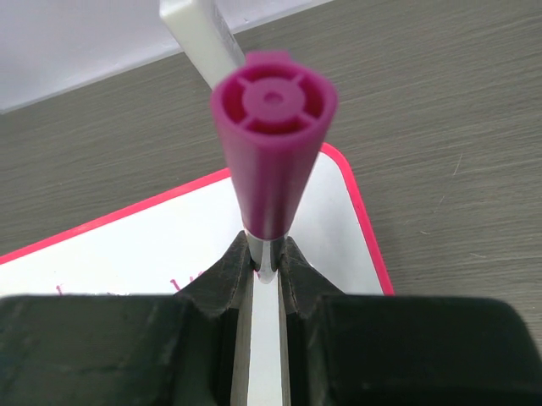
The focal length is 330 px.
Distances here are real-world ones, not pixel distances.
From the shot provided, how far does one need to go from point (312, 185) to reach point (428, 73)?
288mm

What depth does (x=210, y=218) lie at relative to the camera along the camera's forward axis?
0.711 feet

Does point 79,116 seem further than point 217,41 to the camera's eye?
Yes

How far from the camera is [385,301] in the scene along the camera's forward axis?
0.035 meters

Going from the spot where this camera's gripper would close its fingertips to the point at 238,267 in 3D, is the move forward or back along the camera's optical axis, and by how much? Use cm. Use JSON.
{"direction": "back", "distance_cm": 4.9}

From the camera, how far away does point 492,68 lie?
35.7 centimetres

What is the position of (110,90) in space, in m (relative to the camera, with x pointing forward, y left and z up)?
(0.606, 0.298, 0.208)

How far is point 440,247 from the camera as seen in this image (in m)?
0.303

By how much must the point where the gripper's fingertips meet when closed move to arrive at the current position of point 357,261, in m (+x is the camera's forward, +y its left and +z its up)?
(0.037, -0.051, -0.015)

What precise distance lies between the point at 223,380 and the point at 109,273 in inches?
7.81

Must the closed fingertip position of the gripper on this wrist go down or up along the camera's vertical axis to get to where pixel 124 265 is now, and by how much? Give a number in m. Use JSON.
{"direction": "down", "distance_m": 0.026}

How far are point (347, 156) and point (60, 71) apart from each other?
62.0 centimetres

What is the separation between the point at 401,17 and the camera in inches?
16.98

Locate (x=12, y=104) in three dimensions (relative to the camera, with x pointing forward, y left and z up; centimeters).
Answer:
(72.9, 57.8, 21.8)

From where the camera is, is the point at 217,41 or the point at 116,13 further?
the point at 116,13

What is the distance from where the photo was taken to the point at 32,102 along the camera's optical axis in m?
0.694

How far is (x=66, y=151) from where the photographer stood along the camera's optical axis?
0.576 m

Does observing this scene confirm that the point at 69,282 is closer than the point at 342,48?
Yes

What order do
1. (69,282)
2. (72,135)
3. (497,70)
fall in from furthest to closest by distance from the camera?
(72,135) → (497,70) → (69,282)

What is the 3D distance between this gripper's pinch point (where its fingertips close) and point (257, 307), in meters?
0.093

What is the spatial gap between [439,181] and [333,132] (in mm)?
132

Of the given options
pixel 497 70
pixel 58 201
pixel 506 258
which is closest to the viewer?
pixel 506 258

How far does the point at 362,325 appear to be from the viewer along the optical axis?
3.3 centimetres

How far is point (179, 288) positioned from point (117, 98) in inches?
18.95

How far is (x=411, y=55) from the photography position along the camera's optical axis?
0.402m

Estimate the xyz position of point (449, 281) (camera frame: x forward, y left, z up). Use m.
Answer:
(0.289, -0.155, -0.069)

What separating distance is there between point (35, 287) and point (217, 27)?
1.012 ft
